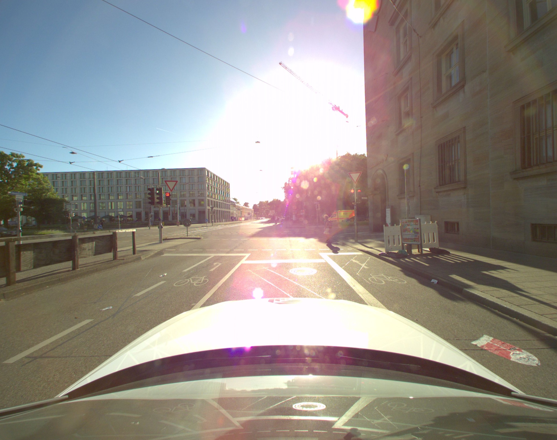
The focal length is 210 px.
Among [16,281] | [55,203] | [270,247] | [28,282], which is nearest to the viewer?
[16,281]

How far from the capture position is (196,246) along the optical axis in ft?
39.6

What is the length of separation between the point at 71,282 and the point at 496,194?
43.8 feet

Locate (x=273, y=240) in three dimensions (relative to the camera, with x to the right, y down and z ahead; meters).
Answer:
(-0.66, 1.50, 14.72)

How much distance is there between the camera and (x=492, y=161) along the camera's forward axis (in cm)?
738

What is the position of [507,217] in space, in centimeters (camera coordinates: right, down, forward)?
(751, -5, 697)

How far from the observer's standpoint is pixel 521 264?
5292 mm

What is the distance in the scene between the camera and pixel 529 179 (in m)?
6.29

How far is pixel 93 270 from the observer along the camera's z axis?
609cm

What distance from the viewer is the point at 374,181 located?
17.3 meters

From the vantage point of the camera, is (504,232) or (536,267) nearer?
(536,267)

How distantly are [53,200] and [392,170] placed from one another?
5948 cm

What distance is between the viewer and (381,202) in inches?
695

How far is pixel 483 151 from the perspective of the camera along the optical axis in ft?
25.3

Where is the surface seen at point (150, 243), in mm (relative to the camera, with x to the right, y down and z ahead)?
(-8883, 1645, 14011)

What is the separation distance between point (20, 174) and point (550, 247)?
241 feet

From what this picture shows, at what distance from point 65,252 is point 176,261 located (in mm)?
2965

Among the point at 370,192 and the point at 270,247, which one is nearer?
the point at 270,247

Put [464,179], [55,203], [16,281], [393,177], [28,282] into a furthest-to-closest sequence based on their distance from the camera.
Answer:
[55,203] > [393,177] > [464,179] > [28,282] > [16,281]

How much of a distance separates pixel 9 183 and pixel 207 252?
62200mm

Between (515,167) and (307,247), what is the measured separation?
320 inches

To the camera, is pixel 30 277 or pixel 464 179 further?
pixel 464 179

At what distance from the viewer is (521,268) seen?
5003 millimetres
